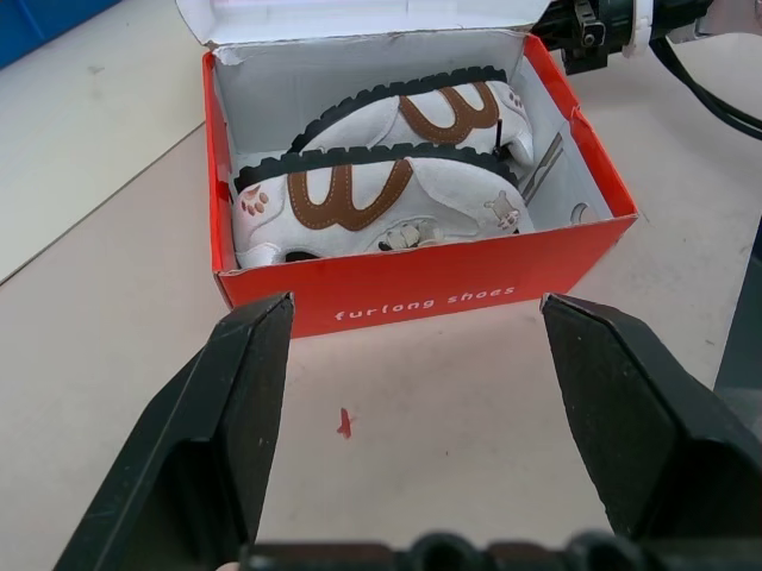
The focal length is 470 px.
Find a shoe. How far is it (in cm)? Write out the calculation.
Location: (355, 201)
Edges: (232, 215), (516, 181)
Size in the image = √((516 − 232)² + (215 − 181)²) = 286 px
Actual size ≈ 14.6 cm
Depth = focal length × actual size / size in the image = 470 × 14.6 / 286 = 24.0 cm
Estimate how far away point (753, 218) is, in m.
0.330
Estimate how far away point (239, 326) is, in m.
0.078
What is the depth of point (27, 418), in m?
0.234
